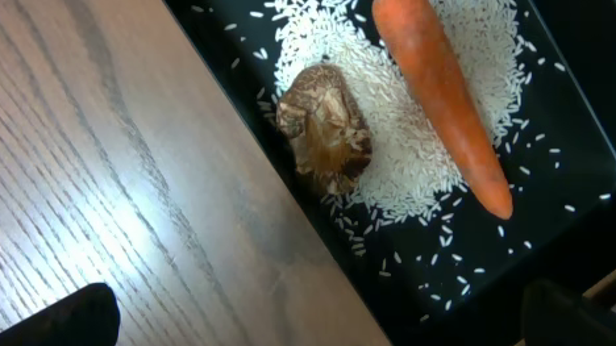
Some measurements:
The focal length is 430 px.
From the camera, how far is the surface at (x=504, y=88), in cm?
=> around 24.0 cm
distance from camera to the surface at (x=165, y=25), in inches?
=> around 8.7 in
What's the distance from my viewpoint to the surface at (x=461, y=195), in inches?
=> around 9.6 in
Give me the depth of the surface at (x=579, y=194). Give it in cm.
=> around 25.2 cm
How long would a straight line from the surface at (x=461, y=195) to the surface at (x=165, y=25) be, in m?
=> around 0.187 m
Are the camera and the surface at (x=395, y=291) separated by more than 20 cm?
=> yes
